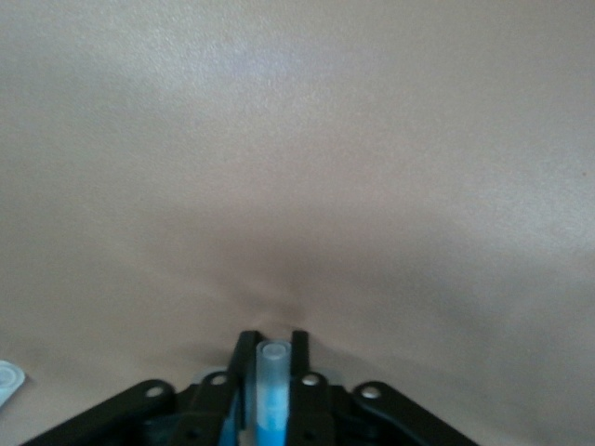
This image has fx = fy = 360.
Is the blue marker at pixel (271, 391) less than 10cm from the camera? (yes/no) no
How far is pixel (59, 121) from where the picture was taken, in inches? 5.6in
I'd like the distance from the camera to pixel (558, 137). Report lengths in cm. 14.2cm
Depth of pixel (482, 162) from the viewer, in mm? 144mm
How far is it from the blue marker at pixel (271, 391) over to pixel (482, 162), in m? 0.124m
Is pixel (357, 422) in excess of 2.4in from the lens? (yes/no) yes
